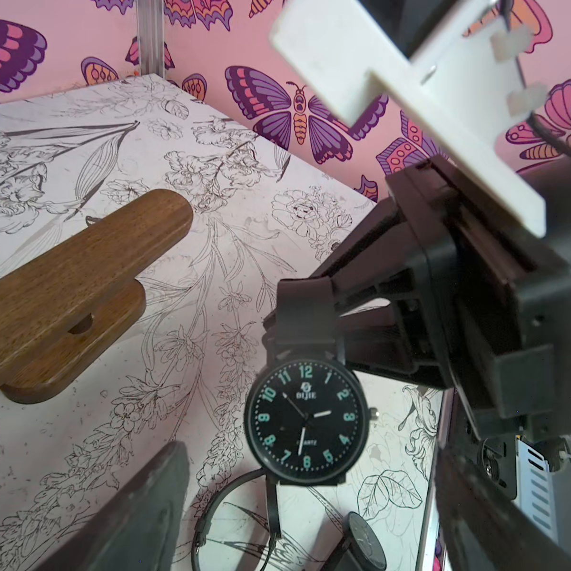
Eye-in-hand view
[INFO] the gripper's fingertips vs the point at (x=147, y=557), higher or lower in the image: Higher.
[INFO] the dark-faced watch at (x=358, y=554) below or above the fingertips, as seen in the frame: Below.
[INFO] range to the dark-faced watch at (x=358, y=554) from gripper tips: 19 centimetres.
